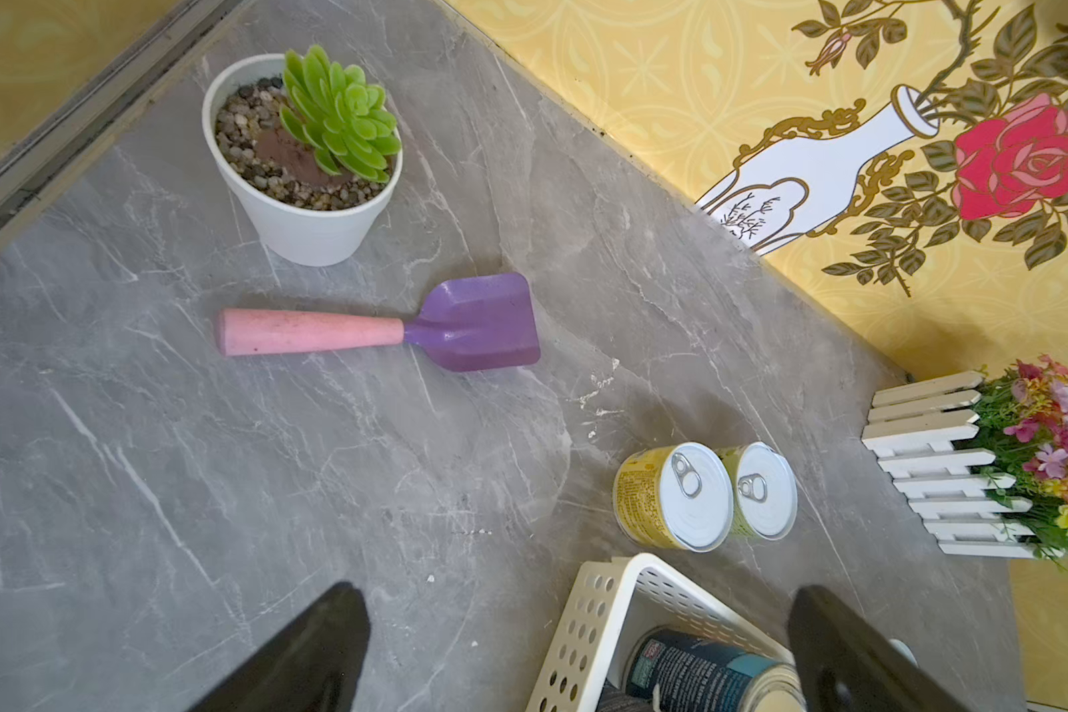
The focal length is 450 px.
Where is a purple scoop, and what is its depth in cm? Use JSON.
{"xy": [471, 327], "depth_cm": 33.9}
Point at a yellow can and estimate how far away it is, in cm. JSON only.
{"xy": [672, 486], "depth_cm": 33.3}
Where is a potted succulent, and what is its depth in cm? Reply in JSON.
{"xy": [298, 122], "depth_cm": 21.7}
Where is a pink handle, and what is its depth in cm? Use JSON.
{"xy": [249, 330], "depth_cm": 25.1}
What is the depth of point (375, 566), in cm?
28.0
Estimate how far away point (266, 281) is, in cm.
29.0
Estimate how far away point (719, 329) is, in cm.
49.8
